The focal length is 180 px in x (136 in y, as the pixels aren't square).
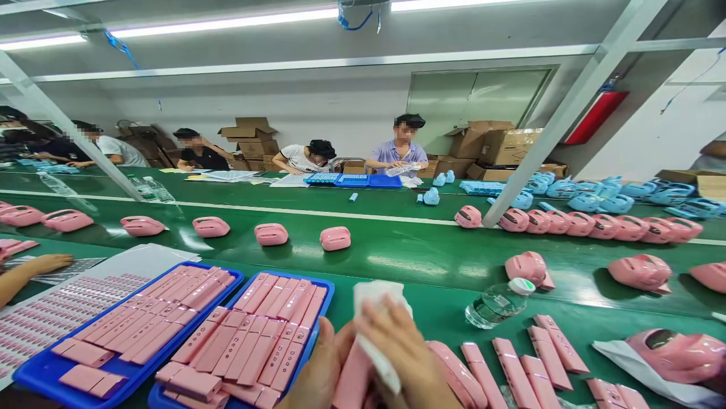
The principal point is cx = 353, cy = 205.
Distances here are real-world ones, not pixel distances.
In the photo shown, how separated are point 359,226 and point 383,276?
29.6 cm

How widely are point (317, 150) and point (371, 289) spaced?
1525 millimetres

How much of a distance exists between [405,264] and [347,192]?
74.1cm

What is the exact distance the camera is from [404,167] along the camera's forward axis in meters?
1.24

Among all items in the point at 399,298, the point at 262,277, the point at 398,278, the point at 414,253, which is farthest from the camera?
the point at 414,253

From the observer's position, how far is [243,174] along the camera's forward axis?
1.57 meters

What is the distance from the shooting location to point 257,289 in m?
0.49

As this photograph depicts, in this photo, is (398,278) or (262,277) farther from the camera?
(398,278)

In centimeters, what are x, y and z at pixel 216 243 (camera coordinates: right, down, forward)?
(-61.5, 22.9, 79.7)

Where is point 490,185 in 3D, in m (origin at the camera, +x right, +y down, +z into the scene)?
(0.943, -0.178, 1.225)

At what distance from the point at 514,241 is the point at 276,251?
103.6 centimetres

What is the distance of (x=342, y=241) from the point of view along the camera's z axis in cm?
67.0

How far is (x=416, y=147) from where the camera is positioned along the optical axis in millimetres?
1545

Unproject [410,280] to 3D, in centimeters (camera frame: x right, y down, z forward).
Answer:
(18.3, 32.4, 57.8)

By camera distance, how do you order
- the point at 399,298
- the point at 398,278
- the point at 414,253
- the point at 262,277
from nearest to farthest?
the point at 399,298 → the point at 262,277 → the point at 398,278 → the point at 414,253

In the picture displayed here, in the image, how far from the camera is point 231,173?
5.162 ft

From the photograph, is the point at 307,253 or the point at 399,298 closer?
the point at 399,298

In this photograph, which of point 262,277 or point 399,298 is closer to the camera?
point 399,298

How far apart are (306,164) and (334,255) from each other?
50.23 inches

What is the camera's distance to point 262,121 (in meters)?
2.88

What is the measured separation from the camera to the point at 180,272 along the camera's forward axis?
575 mm

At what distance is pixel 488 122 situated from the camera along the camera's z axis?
2.62 meters

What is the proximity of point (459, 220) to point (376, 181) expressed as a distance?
0.73 metres
